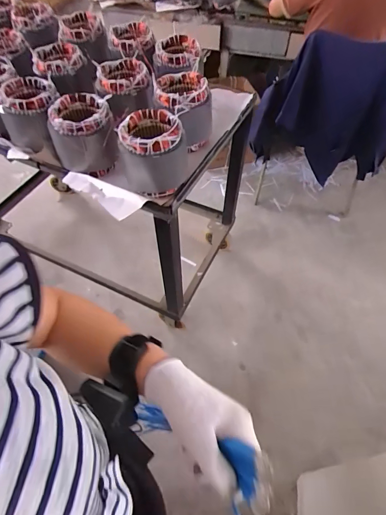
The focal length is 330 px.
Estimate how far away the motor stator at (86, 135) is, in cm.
82.8
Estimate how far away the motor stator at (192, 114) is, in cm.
90.0
